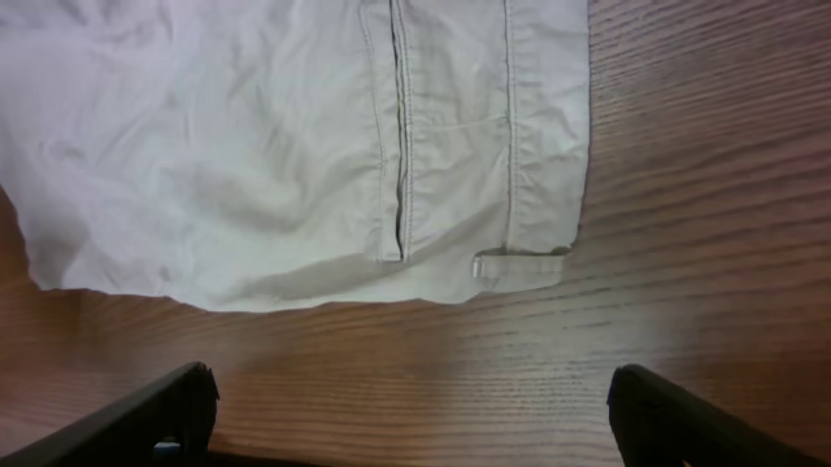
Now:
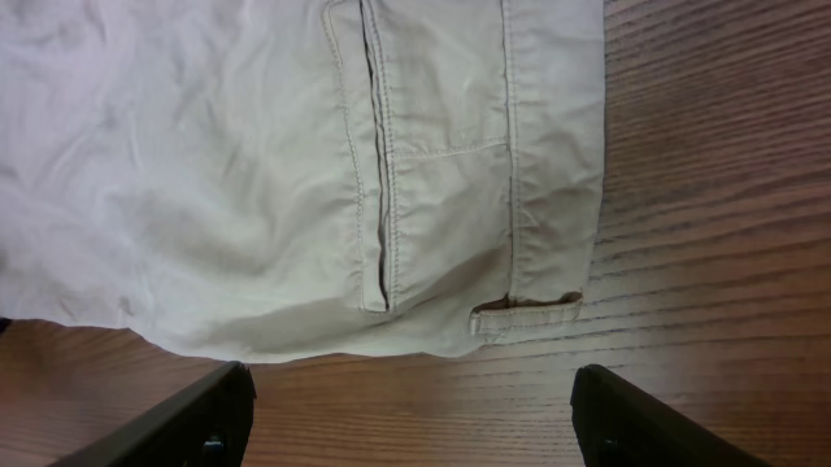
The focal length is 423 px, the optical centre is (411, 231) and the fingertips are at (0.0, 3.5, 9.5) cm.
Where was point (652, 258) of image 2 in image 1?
[632, 221]
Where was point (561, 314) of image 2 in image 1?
[552, 265]
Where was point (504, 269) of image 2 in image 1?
[502, 220]
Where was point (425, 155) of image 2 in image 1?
[439, 127]
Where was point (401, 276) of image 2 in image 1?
[415, 229]
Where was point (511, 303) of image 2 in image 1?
[508, 251]
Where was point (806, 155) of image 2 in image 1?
[758, 127]
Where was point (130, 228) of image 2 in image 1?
[180, 197]
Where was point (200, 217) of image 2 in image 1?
[243, 184]
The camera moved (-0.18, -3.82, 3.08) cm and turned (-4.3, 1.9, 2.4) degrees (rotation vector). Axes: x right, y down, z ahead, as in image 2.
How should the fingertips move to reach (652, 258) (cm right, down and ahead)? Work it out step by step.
Match in image 1: (632, 221)
Lens distortion: small
Corrected for the turn = (632, 221) rotated by (4.3, -1.9, -2.4) degrees = (614, 181)
Parallax in y = 181 − 258 = -77 px
Pixels from centre = 181 − 231 = -50 px
Depth = (focal length × move down − pixels from centre × move ahead) / parallax = (423 × (-3.82) − (-50) × 3.08) / (-77) = (-1615.86 − (-154)) / (-77) = -1461.86 / (-77) = 19.0 cm
Right of the camera = (x − centre x) × depth / focal length = (652 − 411) × 19.0 / 423 = 10.8 cm
Down from the camera = (y − centre y) × depth / focal length = (258 − 231) × 19.0 / 423 = 1.2 cm
From the fingertips = (right, down, depth) − fingertips = (10.8, 1.2, 19.0) − (0.0, 3.5, 9.5) = (10.8, -2.3, 9.5) cm
Is that point where the fingertips would close? no
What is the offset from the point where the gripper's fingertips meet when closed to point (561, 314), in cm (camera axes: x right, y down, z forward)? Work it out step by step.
Match in image 1: (552, 265)
Lens distortion: small
Corrected for the turn = (552, 265) rotated by (4.3, -1.9, -2.4) degrees = (537, 227)
Parallax in y = 227 − 314 = -87 px
Pixels from centre = 227 − 231 = -4 px
Depth = (focal length × move down − pixels from centre × move ahead) / parallax = (423 × (-3.82) − (-4) × 3.08) / (-87) = (-1615.86 − (-12.32)) / (-87) = -1603.54 / (-87) = 18.4 cm
Right of the camera = (x − centre x) × depth / focal length = (561 − 411) × 18.4 / 423 = 6.5 cm
Down from the camera = (y − centre y) × depth / focal length = (314 − 231) × 18.4 / 423 = 3.6 cm
From the fingertips = (right, down, depth) − fingertips = (6.5, 3.6, 18.4) − (0.0, 3.5, 9.5) = (6.5, 0.1, 8.9) cm
Is that point where the fingertips would close? no
